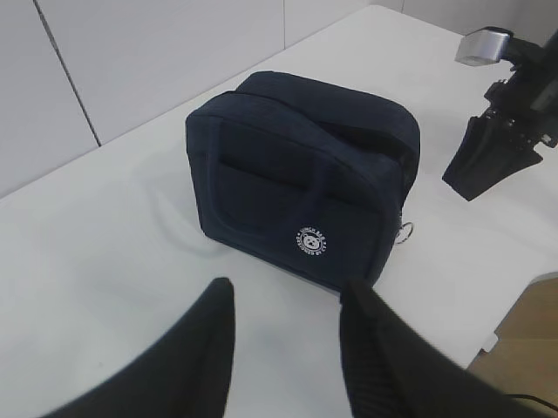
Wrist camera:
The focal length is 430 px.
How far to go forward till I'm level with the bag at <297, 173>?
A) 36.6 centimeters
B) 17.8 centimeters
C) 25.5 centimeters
C) 25.5 centimeters
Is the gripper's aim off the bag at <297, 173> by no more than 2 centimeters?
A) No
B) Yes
A) No
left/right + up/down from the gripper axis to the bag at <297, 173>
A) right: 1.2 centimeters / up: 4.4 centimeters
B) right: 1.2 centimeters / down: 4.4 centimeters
B) right: 1.2 centimeters / down: 4.4 centimeters
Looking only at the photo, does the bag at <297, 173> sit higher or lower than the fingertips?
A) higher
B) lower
A) higher
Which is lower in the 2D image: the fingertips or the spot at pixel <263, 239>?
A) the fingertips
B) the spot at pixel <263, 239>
A) the fingertips
